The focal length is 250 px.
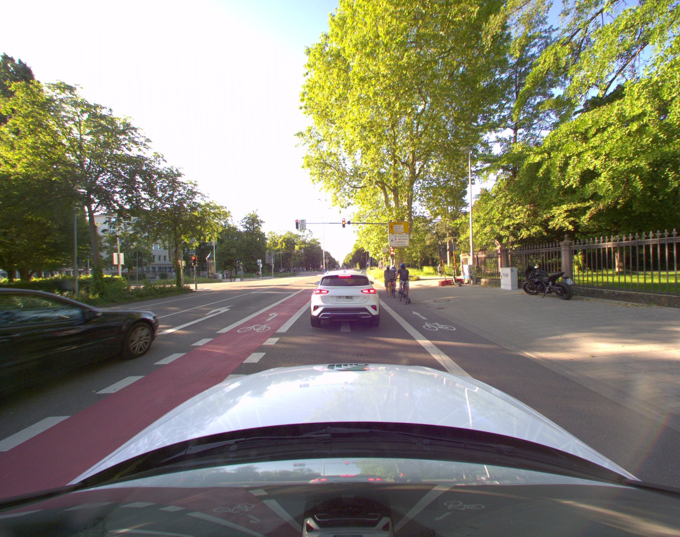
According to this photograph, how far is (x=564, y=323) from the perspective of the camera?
5.99m

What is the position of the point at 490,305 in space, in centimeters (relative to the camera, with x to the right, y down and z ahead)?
(502, 132, 879)

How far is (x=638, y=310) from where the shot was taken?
640 centimetres

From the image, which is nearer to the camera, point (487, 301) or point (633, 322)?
point (633, 322)

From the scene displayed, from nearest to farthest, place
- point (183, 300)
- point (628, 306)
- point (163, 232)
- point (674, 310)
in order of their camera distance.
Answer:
point (674, 310) → point (628, 306) → point (183, 300) → point (163, 232)

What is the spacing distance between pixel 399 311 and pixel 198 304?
30.0 feet

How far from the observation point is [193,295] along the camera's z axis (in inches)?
697

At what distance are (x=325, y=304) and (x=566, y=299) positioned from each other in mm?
8297

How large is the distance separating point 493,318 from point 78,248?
1022 inches

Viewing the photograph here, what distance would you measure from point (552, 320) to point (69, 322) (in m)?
9.34

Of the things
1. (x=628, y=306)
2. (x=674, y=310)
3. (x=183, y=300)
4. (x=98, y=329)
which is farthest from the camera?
(x=183, y=300)

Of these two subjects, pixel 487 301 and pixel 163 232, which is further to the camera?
pixel 163 232

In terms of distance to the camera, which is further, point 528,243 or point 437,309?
point 528,243

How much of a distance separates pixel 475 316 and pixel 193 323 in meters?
8.28

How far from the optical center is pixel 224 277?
5467cm

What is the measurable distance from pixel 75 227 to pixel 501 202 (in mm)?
28927

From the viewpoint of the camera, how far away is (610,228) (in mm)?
21541

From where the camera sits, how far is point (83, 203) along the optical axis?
42.5 ft

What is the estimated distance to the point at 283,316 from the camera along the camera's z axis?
8.28 metres

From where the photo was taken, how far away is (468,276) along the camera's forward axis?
16.0 meters

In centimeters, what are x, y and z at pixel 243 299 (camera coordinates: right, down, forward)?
(-515, 164, 1299)

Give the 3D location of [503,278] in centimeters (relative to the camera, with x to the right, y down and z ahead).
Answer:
(784, 56, 1259)

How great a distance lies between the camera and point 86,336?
3692mm
